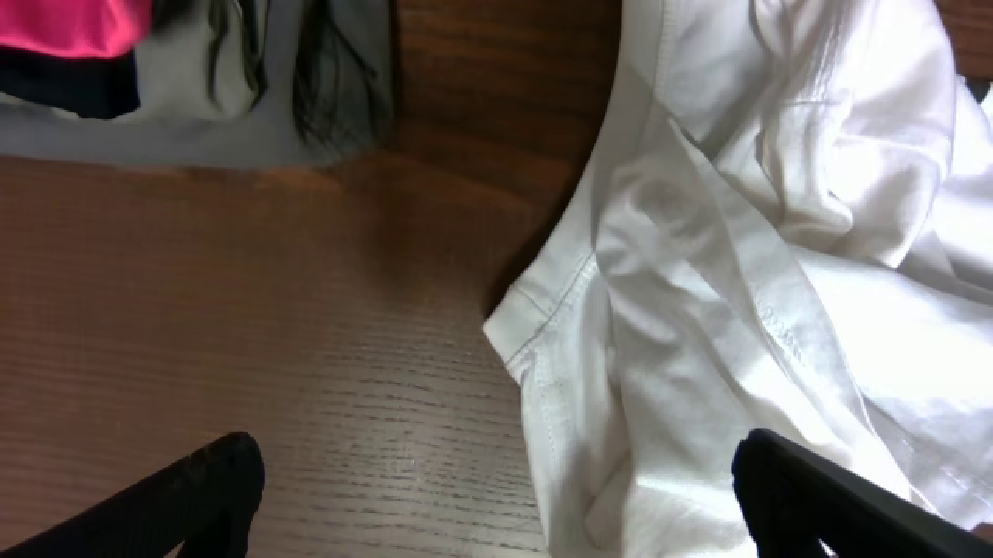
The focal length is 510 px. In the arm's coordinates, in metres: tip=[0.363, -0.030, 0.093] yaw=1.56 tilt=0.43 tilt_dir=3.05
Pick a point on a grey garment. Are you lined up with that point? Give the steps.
Grey garment: at (259, 140)
Where the gripper would land: (488, 356)
Offset right in the image ≈ -0.077 m
Offset up in the image ≈ 0.077 m
Image right, in the arm's axes = (cos(yaw), sin(yaw)) = (cos(1.56), sin(1.56)) = (0.011, 1.000)
Image up, in the arm's axes = (-sin(yaw), cos(yaw)) = (-1.000, 0.011)
Move = offset right * image right + offset up * image up = -0.077 * (0.011, 1.000) + 0.077 * (-1.000, 0.011) = (-0.078, -0.076) m
New position = tip + move = (0.363, -0.030) + (-0.078, -0.076) = (0.285, -0.106) m
Distance to move = sqrt((-0.078)^2 + (-0.076)^2) = 0.109 m
Lined up (within 0.02 m)? 0.109 >= 0.02, so no
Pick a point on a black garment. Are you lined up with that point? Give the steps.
Black garment: at (87, 86)
Where the gripper would land: (488, 356)
Offset right in the image ≈ -0.108 m
Offset up in the image ≈ 0.083 m
Image right, in the arm's axes = (cos(yaw), sin(yaw)) = (cos(1.56), sin(1.56)) = (0.011, 1.000)
Image up, in the arm's axes = (-sin(yaw), cos(yaw)) = (-1.000, 0.011)
Move = offset right * image right + offset up * image up = -0.108 * (0.011, 1.000) + 0.083 * (-1.000, 0.011) = (-0.084, -0.107) m
New position = tip + move = (0.363, -0.030) + (-0.084, -0.107) = (0.279, -0.137) m
Distance to move = sqrt((-0.084)^2 + (-0.107)^2) = 0.136 m
Lined up (within 0.02 m)? 0.136 >= 0.02, so no
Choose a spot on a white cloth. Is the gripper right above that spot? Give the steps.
White cloth: at (750, 293)
Where the gripper would land: (488, 356)
Offset right in the image ≈ 0.075 m
Offset up in the image ≈ 0.030 m
Image right, in the arm's axes = (cos(yaw), sin(yaw)) = (cos(1.56), sin(1.56)) = (0.011, 1.000)
Image up, in the arm's axes = (-sin(yaw), cos(yaw)) = (-1.000, 0.011)
Move = offset right * image right + offset up * image up = 0.075 * (0.011, 1.000) + 0.030 * (-1.000, 0.011) = (-0.029, 0.075) m
New position = tip + move = (0.363, -0.030) + (-0.029, 0.075) = (0.334, 0.045) m
Distance to move = sqrt((-0.029)^2 + 0.075^2) = 0.080 m
Lined up (within 0.02 m)? 0.080 >= 0.02, so no
